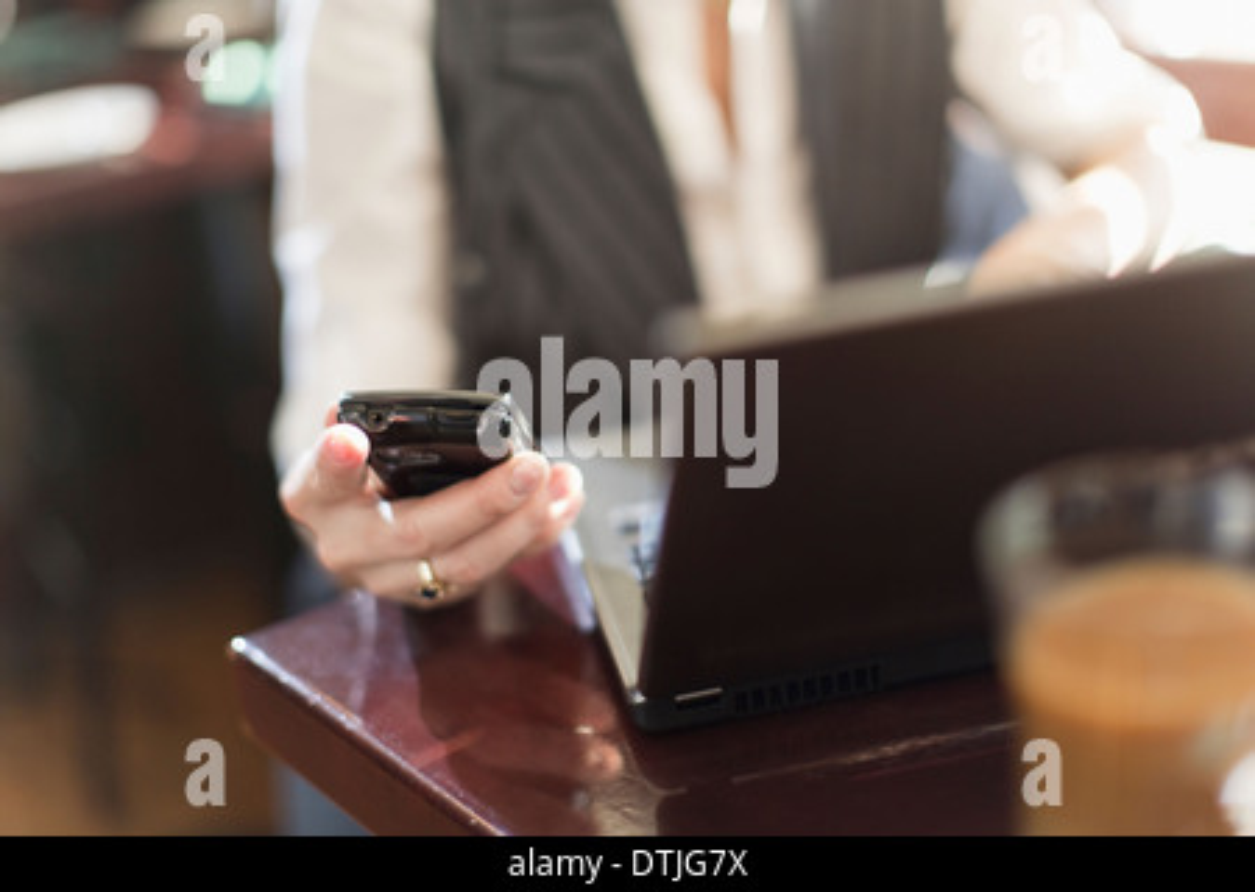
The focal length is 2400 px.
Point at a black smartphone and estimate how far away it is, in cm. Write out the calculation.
Location: (433, 436)
Edges: (338, 416), (531, 436)
Apparent size = √((531 - 338)² + (436 - 416)²) = 194 px
True size ≈ 6.3 cm
Depth = focal length · true size / apparent size = 2400 · 6.3 / 194 = 77.9 cm
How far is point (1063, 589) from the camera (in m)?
0.626
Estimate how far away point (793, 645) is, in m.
0.755
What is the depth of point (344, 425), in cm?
78.8
